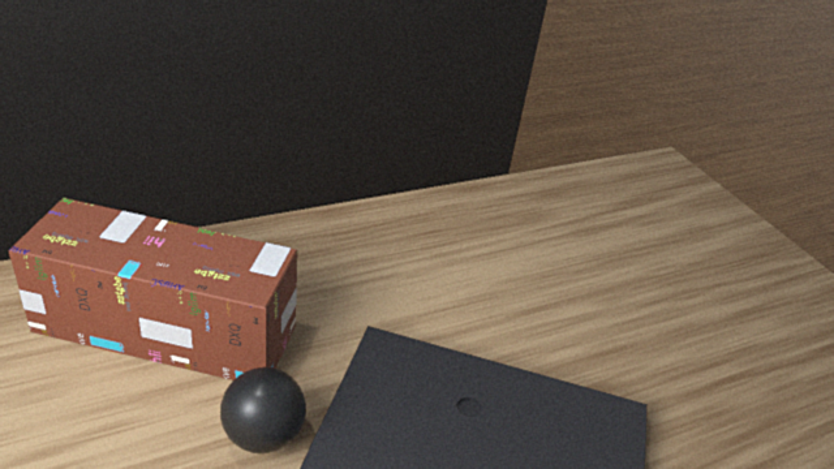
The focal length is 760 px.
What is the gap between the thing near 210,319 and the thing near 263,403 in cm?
1.1 centimetres.

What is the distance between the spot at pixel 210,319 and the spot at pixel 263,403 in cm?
6.0 centimetres.

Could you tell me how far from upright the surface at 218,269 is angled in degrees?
90 degrees.

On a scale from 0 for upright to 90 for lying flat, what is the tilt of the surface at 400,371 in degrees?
90 degrees.

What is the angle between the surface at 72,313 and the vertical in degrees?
0 degrees.

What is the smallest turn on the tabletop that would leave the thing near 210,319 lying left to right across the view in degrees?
11 degrees.

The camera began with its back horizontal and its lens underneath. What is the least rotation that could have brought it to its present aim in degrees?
53 degrees.

